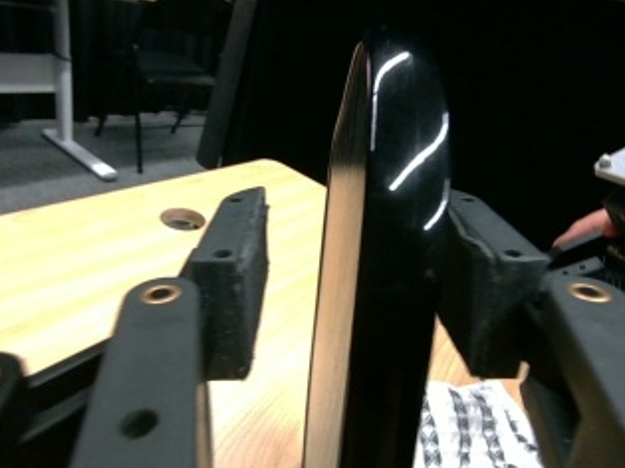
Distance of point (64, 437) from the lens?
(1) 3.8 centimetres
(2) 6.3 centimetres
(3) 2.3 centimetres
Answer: (2) 6.3 centimetres
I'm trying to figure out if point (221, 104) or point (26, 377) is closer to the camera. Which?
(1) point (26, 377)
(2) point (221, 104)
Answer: (1) point (26, 377)
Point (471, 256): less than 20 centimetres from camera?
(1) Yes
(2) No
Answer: (1) Yes
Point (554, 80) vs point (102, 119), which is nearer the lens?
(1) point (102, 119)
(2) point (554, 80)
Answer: (2) point (554, 80)
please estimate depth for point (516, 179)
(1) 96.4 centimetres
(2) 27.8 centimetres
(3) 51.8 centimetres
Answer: (1) 96.4 centimetres
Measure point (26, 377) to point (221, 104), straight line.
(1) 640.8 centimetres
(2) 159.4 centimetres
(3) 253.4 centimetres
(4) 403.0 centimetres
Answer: (2) 159.4 centimetres
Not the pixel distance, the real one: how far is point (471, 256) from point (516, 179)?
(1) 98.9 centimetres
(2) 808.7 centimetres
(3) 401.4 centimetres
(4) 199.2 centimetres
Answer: (1) 98.9 centimetres
